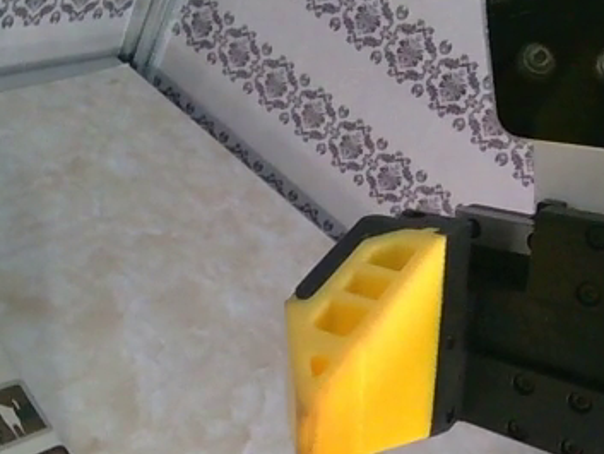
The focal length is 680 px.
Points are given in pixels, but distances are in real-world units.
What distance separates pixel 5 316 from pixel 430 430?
0.433 meters

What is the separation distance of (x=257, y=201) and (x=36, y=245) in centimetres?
25.8

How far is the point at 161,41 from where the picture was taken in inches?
35.30

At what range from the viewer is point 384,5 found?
2.415 ft

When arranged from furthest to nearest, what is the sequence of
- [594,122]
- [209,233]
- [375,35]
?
[375,35], [209,233], [594,122]

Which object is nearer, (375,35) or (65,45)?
(375,35)

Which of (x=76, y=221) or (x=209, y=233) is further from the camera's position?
(x=209, y=233)

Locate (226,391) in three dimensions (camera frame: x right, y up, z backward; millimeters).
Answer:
(-62, -138, -562)

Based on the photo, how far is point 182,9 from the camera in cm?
87.3

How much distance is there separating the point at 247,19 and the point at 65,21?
19.9 cm

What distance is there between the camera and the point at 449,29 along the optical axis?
2.321 feet

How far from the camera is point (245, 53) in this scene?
846 millimetres

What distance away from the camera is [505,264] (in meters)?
0.186

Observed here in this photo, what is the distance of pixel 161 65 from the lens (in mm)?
917

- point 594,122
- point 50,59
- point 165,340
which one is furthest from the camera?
point 50,59

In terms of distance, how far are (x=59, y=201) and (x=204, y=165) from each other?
7.23 inches

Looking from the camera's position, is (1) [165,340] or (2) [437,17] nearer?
(1) [165,340]

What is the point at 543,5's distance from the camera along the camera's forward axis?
0.464 ft

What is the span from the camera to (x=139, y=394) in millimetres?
524

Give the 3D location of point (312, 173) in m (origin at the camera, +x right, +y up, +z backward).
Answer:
(0.014, 0.065, -0.853)

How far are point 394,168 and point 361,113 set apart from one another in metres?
0.073

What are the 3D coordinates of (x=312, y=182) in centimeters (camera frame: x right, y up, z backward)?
(1.5, 5.5, -85.8)

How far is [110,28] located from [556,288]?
2.591 feet
